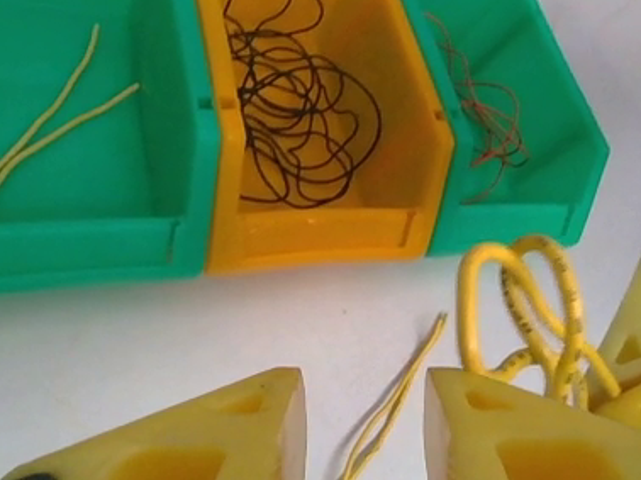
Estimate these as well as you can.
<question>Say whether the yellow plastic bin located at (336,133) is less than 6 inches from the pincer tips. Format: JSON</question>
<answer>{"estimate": false}</answer>
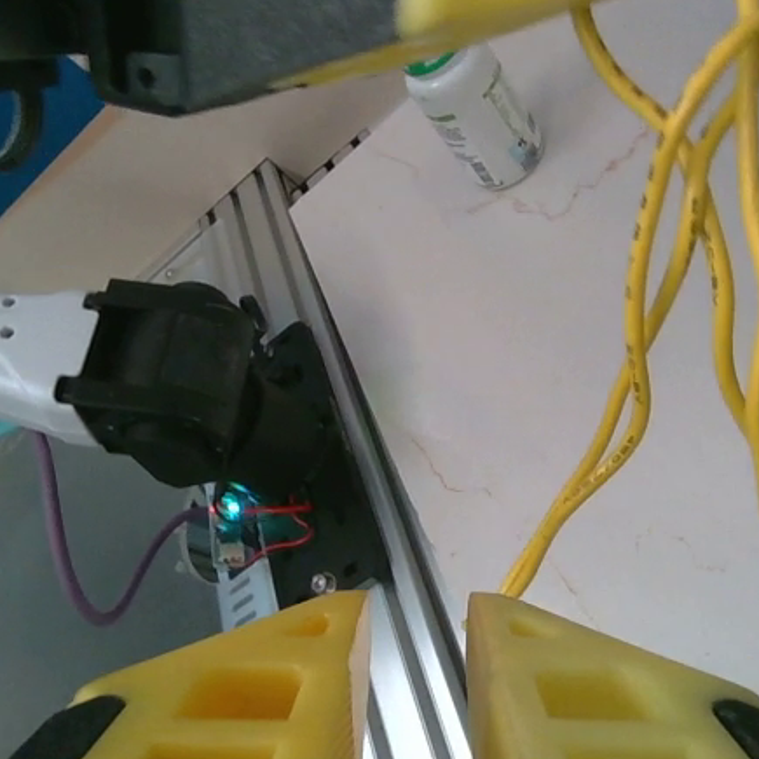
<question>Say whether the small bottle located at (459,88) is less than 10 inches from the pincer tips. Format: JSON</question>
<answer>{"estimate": false}</answer>
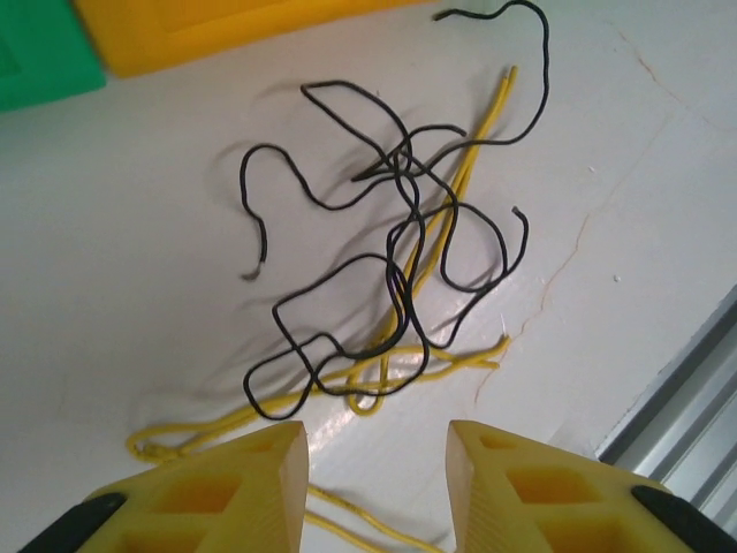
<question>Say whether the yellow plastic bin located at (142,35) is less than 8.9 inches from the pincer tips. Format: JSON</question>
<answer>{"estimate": true}</answer>
